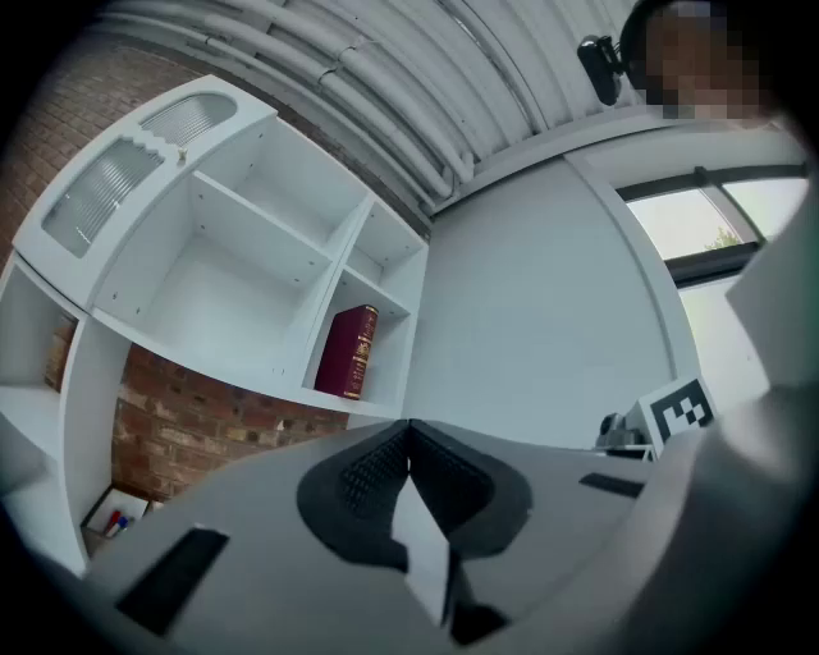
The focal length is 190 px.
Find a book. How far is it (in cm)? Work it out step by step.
Position in the image: (348, 353)
Edges: (336, 395), (355, 307)
Apparent span = sqrt((355 - 336)^2 + (395 - 307)^2) = 90 px
Actual span: about 21.7 cm
Depth = focal length * actual span / apparent span = 190 * 21.7 / 90 = 45.8 cm
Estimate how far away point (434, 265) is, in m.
1.217
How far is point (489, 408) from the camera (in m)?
0.670
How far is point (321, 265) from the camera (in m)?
0.451
